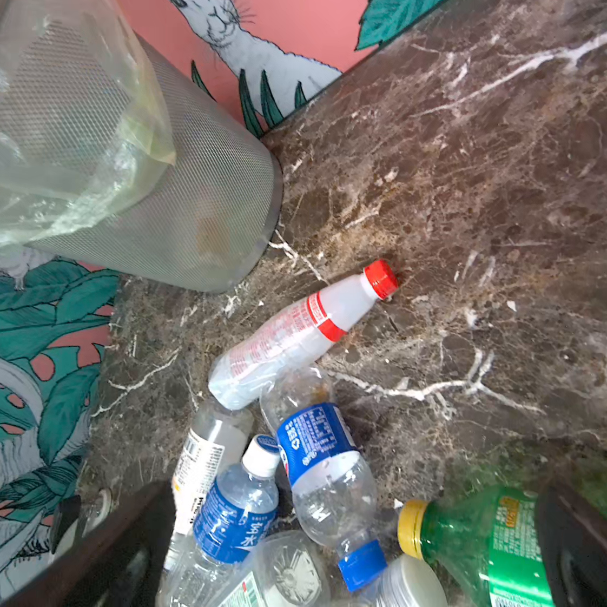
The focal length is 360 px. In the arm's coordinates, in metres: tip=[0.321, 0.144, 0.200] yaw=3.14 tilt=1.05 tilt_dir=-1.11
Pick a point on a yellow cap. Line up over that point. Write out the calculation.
Yellow cap: pixel (412, 528)
Spot straight below the gripper: (530, 480)
Error right in the image ≈ -0.062 m
Error up in the image ≈ -0.024 m
Image right, in the arm's axes = (cos(yaw), sin(yaw)) = (cos(3.14), sin(3.14)) = (-1.000, 0.002)
Image up, in the arm's axes = (-sin(yaw), cos(yaw)) = (-0.002, -1.000)
Move = error right × image right + error up × image up = -0.062 × (-1.000, 0.002) + (-0.024) × (-0.002, -1.000) = (0.062, 0.024) m
New position = tip + move = (0.321, 0.144) + (0.062, 0.024) = (0.383, 0.168) m
Length of the move = √(0.062² + 0.024²) = 0.066 m
Lined up to begin with (within 0.02 m)? 0.066 ≥ 0.02, so no
